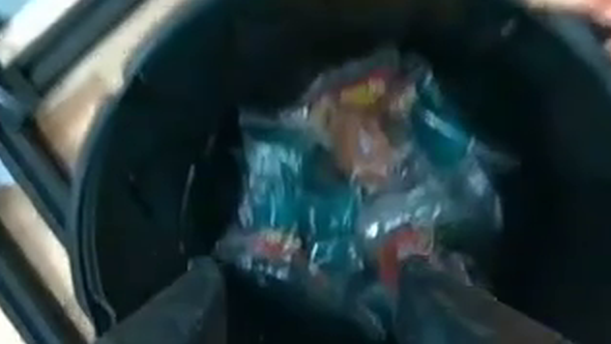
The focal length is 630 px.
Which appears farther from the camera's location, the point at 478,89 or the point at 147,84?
the point at 478,89

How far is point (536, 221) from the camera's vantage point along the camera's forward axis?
275 mm

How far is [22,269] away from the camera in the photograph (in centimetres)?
33.5

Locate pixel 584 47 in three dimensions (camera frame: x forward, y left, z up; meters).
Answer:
(0.163, -0.069, 0.031)

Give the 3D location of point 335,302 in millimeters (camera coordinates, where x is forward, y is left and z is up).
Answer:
(297, -13, -61)

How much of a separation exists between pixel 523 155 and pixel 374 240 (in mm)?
75

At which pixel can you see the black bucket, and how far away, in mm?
(598,130), 186 mm

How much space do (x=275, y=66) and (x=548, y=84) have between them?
0.363 ft

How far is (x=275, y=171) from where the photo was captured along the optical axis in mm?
294

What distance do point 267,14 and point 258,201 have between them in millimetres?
110

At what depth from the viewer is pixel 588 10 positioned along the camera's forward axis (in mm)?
287

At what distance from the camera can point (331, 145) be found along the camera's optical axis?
0.969ft

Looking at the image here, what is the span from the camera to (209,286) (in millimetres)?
91

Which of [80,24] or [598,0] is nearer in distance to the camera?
[598,0]

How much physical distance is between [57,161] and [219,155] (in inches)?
4.22

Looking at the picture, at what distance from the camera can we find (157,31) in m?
0.182

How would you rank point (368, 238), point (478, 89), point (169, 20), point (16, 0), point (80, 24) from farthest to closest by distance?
point (16, 0), point (80, 24), point (368, 238), point (478, 89), point (169, 20)

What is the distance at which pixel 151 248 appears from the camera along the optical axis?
0.778 feet
